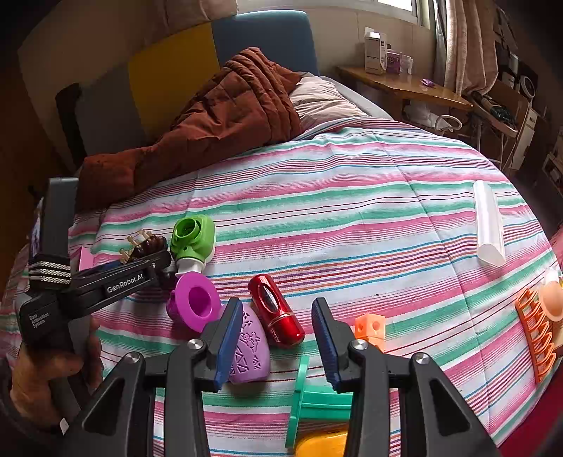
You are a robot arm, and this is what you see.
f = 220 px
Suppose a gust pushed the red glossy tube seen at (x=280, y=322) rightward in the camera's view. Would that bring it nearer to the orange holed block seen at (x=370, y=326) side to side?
Yes
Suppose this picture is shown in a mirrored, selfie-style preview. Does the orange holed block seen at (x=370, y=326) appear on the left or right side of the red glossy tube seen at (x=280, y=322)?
Left
